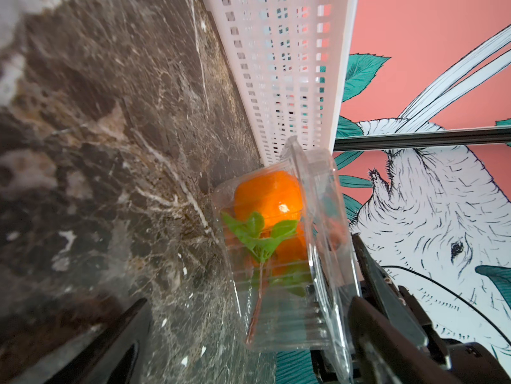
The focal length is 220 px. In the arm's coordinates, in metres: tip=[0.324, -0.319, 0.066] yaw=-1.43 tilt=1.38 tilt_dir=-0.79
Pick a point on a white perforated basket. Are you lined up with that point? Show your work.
White perforated basket: pixel (286, 40)
Going straight down, the gripper lands at: (148, 298)
Gap right in the picture ≈ 0.061 m
Gap up in the picture ≈ 0.173 m
Picture right, in the arm's axes = (cos(yaw), sin(yaw)) = (cos(-1.43), sin(-1.43)) = (0.140, -0.990)
Picture up, in the arm's axes = (-sin(yaw), cos(yaw)) = (0.990, 0.140)
Move = gap right · picture right + gap up · picture up = 0.061 · (0.140, -0.990) + 0.173 · (0.990, 0.140) = (0.180, -0.036) m
Target = tip + move = (0.324, -0.319) + (0.180, -0.036) = (0.504, -0.355) m
Length of the move = √(0.180² + (-0.036)²) = 0.184 m
Lined up (within 0.02 m)? 0.184 ≥ 0.02, so no
